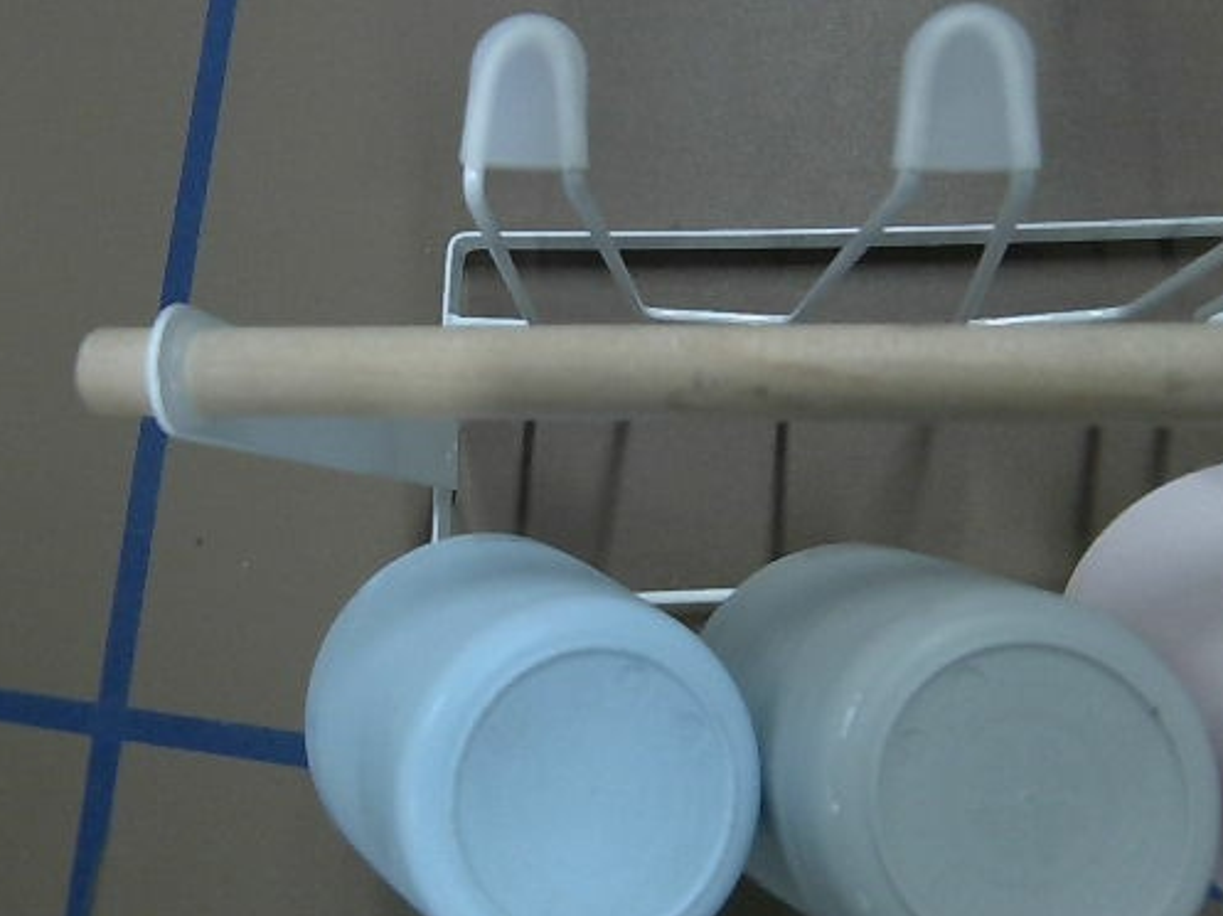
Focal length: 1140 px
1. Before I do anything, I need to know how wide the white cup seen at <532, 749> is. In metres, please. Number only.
0.054
